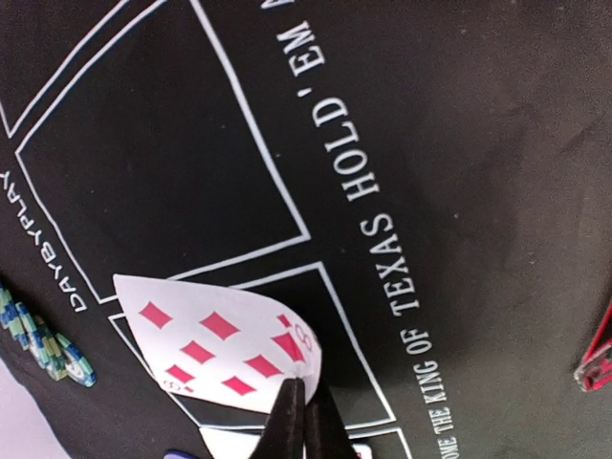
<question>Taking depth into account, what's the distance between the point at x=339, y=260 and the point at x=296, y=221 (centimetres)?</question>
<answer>1.4</answer>
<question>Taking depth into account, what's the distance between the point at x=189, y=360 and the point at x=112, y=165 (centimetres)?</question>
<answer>7.1</answer>
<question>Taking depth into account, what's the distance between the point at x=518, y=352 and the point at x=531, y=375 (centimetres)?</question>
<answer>1.4</answer>
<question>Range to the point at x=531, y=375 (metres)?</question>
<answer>0.079</answer>
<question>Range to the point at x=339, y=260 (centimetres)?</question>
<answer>7.8</answer>
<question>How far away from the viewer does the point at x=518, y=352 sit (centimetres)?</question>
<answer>7.7</answer>
